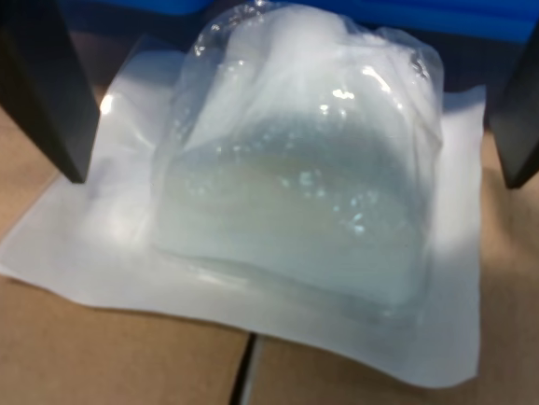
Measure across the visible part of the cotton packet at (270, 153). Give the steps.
Actual size ≈ 6.2 cm
Opposite edges: (229, 325), (306, 7)
Size in pixels = sqrt((306 - 229)^2 + (325 - 7)^2) = 327 px
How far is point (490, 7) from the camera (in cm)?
12.7
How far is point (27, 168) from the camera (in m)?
0.127
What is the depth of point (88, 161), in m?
0.119
